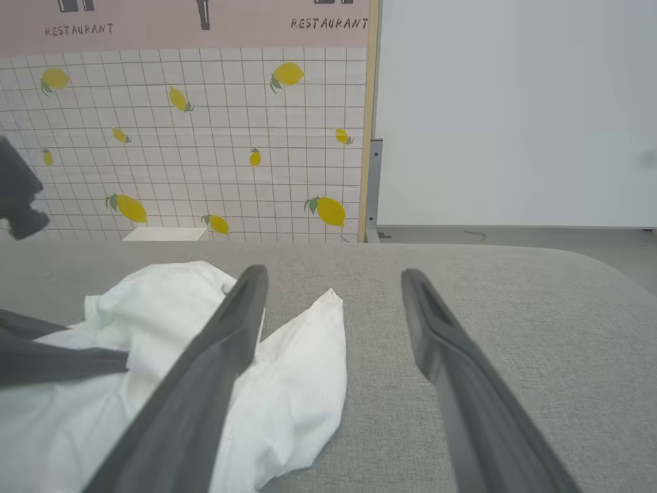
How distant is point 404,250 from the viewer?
445mm

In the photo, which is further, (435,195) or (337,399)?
(435,195)

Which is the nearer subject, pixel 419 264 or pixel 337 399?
pixel 337 399

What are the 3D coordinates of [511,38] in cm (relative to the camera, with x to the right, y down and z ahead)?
(48.0, -54.4, 87.2)

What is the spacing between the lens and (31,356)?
0.603ft

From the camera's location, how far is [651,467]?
20.8cm

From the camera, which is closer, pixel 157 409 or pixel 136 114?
pixel 157 409

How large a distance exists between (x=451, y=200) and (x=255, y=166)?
2.061ft

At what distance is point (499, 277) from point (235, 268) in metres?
0.307

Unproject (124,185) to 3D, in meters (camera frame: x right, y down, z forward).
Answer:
(-0.566, -0.170, 0.920)

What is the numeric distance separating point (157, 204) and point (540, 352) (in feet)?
3.158

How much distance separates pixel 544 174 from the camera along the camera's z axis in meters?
1.045

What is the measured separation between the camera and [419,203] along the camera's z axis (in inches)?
43.25

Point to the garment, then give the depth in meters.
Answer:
(295, 370), 0.242 meters

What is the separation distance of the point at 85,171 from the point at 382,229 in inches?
35.72

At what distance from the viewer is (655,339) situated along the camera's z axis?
312mm

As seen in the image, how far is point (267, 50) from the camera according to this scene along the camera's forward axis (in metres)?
0.759

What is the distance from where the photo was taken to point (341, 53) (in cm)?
75.9
